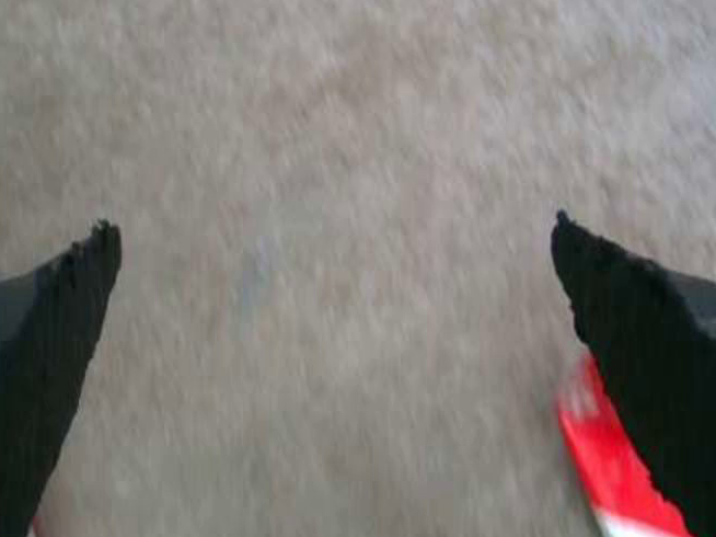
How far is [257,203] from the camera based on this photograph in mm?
281

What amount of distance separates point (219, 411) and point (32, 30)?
8.32 inches

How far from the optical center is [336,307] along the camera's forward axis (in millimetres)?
269

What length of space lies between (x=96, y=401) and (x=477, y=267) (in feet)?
0.647

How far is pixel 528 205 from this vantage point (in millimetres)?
311

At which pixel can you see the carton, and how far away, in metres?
[613,463], 0.231 metres

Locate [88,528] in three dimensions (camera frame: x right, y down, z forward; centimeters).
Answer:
(-11.4, 8.3, 21.5)

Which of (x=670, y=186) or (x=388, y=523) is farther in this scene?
(x=670, y=186)

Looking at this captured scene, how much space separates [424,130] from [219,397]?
6.52 inches

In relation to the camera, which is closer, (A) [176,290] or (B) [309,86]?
(A) [176,290]

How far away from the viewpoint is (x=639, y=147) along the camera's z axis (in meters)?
0.341

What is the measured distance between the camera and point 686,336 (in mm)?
96

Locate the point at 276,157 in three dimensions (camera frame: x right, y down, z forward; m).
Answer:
(-0.046, -0.047, 0.293)

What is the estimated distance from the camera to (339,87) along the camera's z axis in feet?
1.043

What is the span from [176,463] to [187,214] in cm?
9.6

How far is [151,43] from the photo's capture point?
1.001 ft

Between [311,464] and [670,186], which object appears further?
[670,186]

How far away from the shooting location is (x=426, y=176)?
1.003 ft
